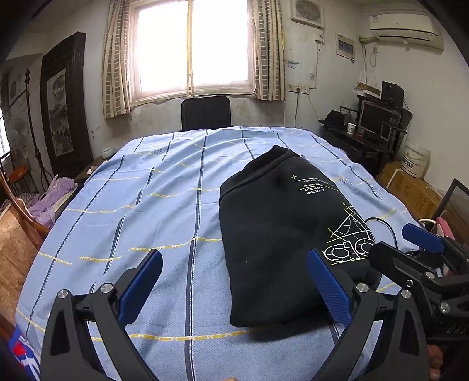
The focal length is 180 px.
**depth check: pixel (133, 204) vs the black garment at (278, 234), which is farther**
pixel (133, 204)

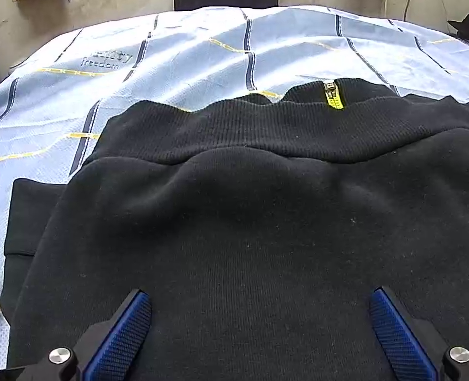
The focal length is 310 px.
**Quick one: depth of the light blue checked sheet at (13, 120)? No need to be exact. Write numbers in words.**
two hundred eighty millimetres

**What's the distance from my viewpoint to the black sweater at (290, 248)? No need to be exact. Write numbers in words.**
one hundred sixteen millimetres

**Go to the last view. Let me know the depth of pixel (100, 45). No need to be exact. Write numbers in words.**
four hundred thirty-three millimetres

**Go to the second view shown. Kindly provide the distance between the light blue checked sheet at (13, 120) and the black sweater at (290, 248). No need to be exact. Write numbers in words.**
three hundred forty-one millimetres

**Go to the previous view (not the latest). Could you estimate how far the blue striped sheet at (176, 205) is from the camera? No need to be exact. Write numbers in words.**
three hundred fifty-nine millimetres

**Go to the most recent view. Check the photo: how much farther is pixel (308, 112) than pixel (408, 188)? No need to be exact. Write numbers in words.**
thirty-seven millimetres

